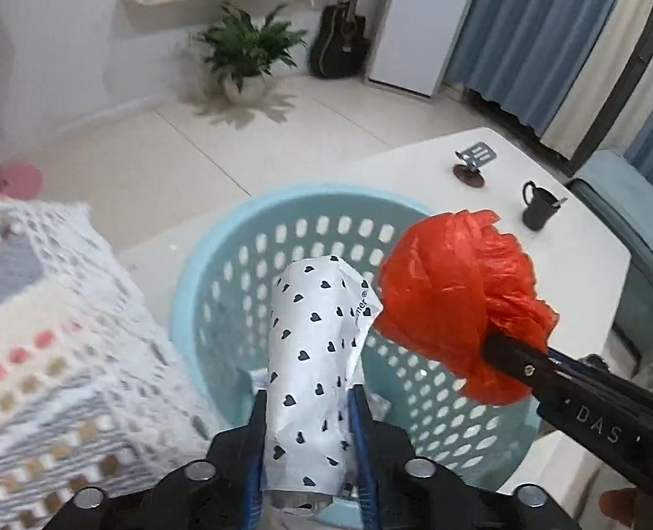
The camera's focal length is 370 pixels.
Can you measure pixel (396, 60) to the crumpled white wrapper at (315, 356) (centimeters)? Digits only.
244
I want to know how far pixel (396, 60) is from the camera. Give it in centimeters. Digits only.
209
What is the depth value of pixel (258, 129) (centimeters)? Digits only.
157
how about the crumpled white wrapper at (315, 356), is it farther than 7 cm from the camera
Yes.
